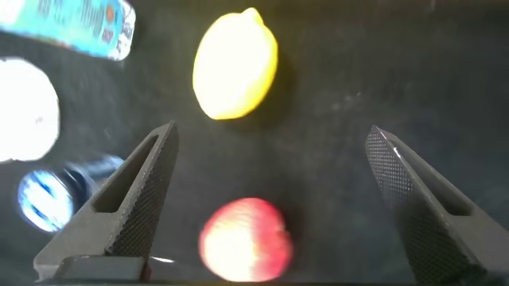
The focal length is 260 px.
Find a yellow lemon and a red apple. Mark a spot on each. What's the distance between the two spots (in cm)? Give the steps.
Yellow lemon: pixel (235, 60), depth ~ 18.7 cm
Red apple: pixel (244, 238), depth ~ 19.3 cm
Difference in the image plane ~ 13.1 cm
Depth difference = 19.3 - 18.7 = 0.6 cm
Distance = sqrt(difference in the image plane**2 + depth difference**2) = sqrt(13.1**2 + 0.6**2) = 13.1 cm
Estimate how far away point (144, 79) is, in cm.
25.4
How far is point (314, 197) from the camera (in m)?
0.240
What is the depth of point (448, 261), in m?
0.072
